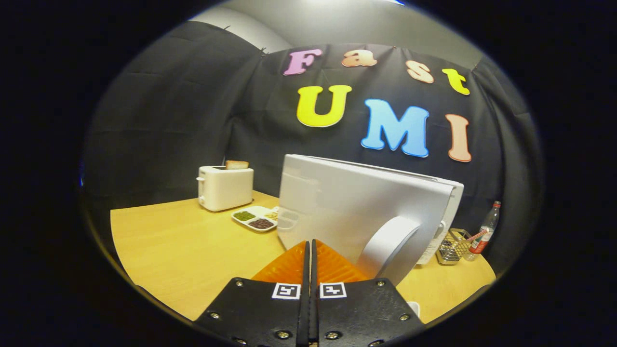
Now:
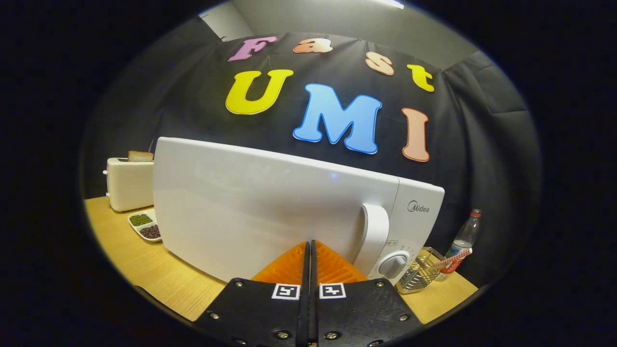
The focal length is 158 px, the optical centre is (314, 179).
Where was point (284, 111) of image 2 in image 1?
[349, 123]
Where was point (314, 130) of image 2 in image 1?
[377, 139]
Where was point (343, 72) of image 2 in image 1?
[392, 85]
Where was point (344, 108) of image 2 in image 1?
[399, 119]
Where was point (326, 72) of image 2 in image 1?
[378, 85]
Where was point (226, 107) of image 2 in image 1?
[299, 120]
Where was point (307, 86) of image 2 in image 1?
[367, 102]
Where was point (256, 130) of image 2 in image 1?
[328, 140]
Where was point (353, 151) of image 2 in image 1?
[409, 155]
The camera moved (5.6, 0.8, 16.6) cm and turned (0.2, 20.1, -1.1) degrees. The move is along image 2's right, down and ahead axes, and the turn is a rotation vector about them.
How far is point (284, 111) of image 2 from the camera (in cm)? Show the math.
In image 1: (349, 123)
Lens distortion: too large to triangulate
Estimated depth ≈ 60.1 cm
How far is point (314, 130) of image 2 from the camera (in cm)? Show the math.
In image 1: (377, 139)
Lens distortion: too large to triangulate
Estimated depth ≈ 60.2 cm
